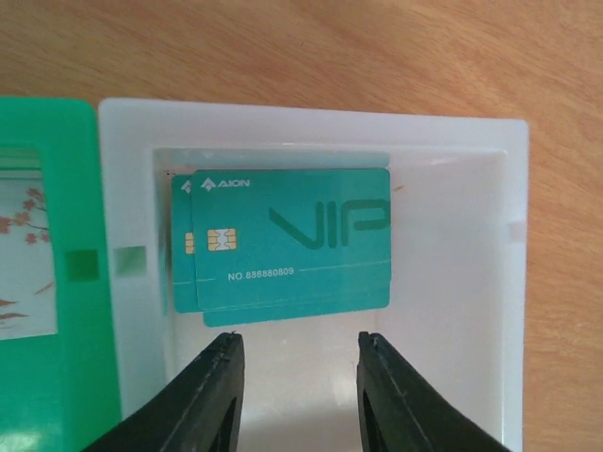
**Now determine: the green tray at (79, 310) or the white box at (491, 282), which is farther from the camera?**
The white box.

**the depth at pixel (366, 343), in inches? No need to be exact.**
3 in.

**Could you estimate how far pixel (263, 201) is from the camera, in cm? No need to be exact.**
15 cm.

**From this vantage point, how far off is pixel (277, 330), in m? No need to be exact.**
0.17 m.

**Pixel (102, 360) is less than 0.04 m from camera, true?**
No.

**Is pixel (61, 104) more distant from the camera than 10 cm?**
No.

